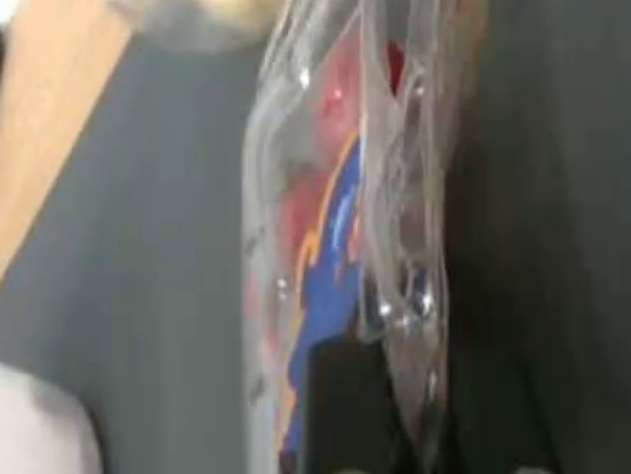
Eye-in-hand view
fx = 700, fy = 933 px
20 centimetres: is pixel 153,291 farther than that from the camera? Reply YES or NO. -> YES
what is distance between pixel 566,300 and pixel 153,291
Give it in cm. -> 20.9 centimetres
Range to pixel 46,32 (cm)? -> 60.9 centimetres
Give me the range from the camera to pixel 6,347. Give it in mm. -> 537 millimetres
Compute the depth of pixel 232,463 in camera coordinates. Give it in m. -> 0.240 metres
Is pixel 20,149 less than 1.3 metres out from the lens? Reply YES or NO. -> YES
